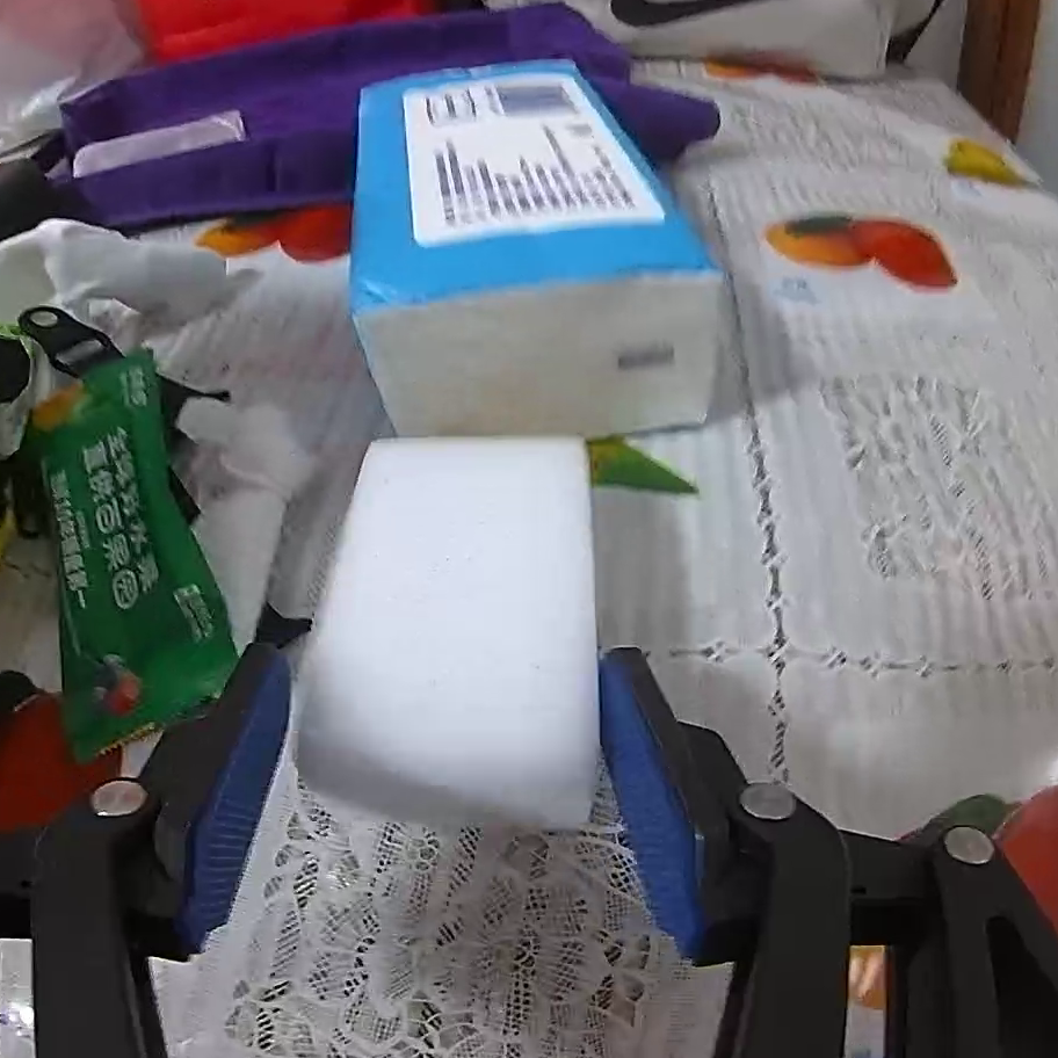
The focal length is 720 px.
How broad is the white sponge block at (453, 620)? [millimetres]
Close to 49 millimetres.
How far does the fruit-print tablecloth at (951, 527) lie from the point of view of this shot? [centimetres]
About 15.7 centimetres from the camera.
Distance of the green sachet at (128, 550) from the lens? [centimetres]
I'd estimate 17.5 centimetres.
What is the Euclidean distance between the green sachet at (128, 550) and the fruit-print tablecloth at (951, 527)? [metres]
~0.221 metres
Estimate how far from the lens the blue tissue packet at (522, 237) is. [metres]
Estimated at 0.166 metres.
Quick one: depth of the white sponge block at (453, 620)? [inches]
That's 4.6 inches.
